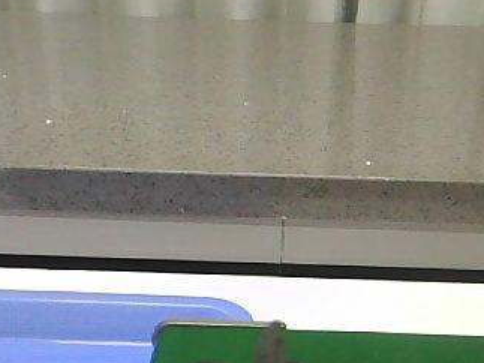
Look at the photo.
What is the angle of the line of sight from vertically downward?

About 68°.

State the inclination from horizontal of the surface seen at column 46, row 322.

About 77°.

